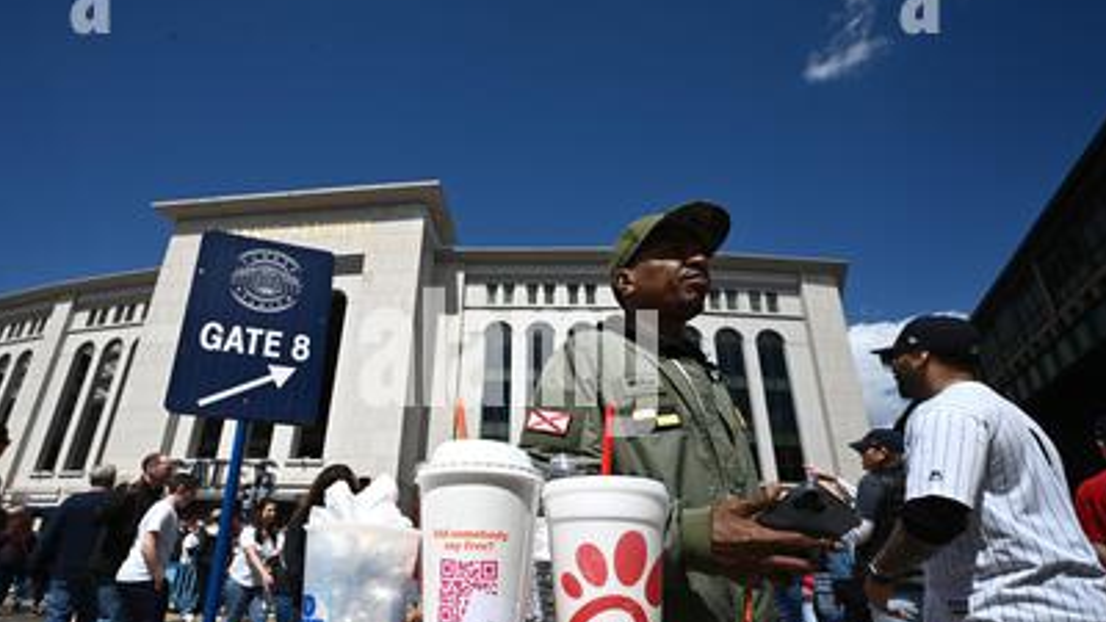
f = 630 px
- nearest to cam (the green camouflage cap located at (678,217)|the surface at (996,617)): The surface at (996,617).
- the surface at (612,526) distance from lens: 68 cm.
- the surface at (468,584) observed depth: 64 cm.
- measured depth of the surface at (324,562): 66 cm.
